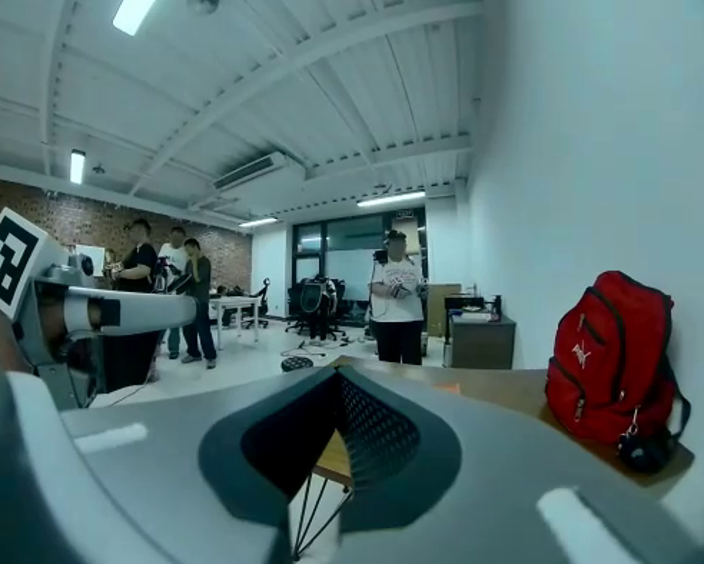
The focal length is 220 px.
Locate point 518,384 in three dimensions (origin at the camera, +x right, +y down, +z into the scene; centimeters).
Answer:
(55.3, 34.7, 59.4)

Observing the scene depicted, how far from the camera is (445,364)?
238.1 cm

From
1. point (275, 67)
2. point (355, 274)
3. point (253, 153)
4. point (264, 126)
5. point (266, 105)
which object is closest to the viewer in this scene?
point (275, 67)

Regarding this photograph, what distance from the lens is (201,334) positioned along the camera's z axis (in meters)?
2.351

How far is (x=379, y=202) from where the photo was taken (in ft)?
11.915

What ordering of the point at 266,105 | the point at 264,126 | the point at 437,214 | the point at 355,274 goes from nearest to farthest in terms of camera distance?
the point at 266,105
the point at 264,126
the point at 437,214
the point at 355,274

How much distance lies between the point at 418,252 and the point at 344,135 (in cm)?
271.3

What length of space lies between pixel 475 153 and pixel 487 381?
8.732 feet

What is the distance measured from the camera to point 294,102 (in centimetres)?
182.3

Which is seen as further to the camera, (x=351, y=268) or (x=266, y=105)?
(x=351, y=268)

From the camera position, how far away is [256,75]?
1284 millimetres

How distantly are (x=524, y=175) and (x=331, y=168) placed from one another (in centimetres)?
265.8

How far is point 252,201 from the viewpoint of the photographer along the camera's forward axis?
4320 millimetres

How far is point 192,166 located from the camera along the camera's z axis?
9.083ft

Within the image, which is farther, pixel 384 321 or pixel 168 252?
pixel 168 252

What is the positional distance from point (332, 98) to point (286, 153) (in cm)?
127.0

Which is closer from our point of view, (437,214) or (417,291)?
(417,291)

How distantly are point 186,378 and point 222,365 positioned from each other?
52.9cm

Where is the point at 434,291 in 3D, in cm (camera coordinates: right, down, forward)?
(148.0, 17.8, 378.2)

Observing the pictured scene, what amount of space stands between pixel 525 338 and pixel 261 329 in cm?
448.3

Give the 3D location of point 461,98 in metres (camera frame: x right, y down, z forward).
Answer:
(1.171, -1.878, 1.669)

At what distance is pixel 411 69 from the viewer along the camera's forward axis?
4.574ft

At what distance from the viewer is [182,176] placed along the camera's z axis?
2.962 m
